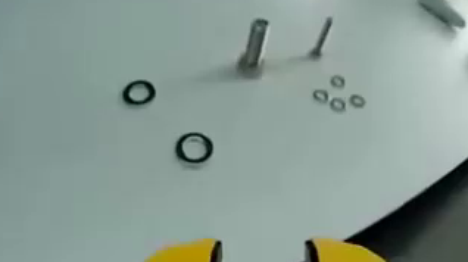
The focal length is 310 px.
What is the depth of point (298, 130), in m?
0.320
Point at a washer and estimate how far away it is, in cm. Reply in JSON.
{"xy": [195, 134], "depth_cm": 29.2}
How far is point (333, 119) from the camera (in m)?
0.337
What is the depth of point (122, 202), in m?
0.236
